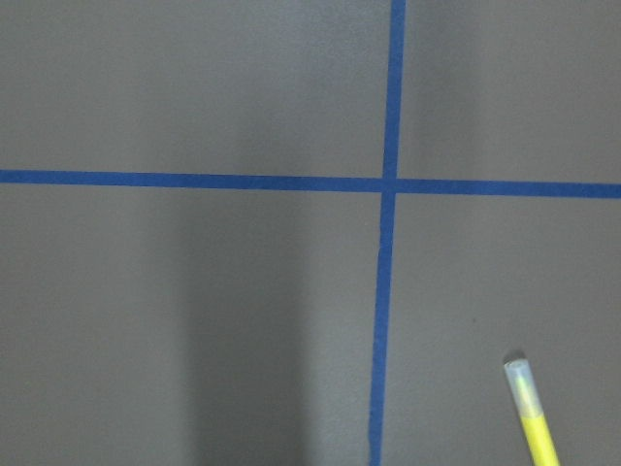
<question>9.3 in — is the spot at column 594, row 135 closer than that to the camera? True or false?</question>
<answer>False</answer>
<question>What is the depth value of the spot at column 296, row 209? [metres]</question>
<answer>I'd estimate 0.322 m.</answer>
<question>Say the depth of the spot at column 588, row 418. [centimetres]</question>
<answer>Roughly 31.3 cm from the viewpoint.</answer>
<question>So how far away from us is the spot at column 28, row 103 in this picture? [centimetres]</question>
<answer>Its depth is about 33.4 cm.</answer>
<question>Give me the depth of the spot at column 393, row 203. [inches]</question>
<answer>Looks like 12.5 in.</answer>
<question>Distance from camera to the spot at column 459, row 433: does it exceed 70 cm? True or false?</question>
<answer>False</answer>
